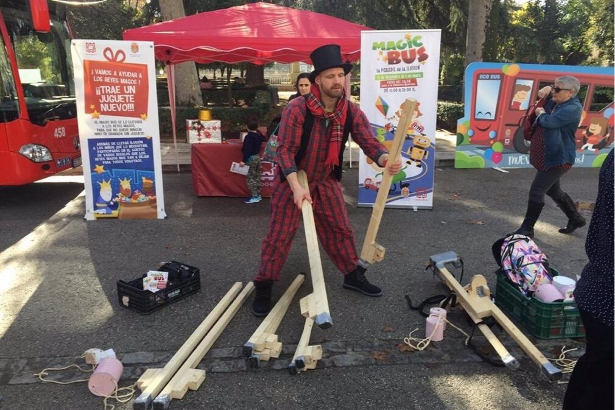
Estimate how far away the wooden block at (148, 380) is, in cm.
293.0
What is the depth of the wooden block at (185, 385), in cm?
292.2
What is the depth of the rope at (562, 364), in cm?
318.2
